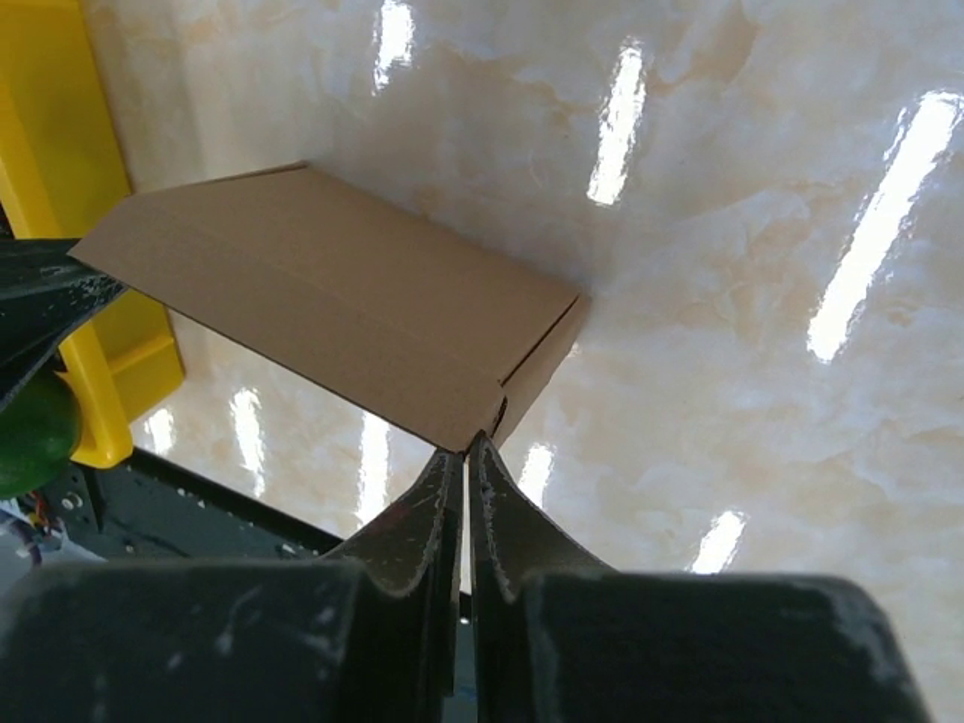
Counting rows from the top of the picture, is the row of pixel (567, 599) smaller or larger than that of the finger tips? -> larger
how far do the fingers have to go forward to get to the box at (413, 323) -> about 30 mm
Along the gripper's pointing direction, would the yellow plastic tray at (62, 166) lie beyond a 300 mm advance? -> no
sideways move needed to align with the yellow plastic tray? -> 170 mm to the left
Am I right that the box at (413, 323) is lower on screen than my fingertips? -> no
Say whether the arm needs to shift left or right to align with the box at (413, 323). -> left
